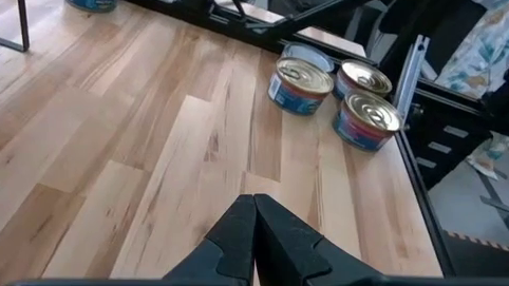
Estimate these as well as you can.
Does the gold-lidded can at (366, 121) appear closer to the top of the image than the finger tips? yep
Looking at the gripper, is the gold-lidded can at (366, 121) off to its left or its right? right
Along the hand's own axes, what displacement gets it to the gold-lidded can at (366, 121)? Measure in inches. right 6.8 inches, down 2.3 inches, forward 13.2 inches
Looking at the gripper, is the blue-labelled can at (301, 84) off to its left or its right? right
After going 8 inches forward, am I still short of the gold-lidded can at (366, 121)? yep
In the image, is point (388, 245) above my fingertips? nope
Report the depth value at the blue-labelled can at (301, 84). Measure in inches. 18.2 inches
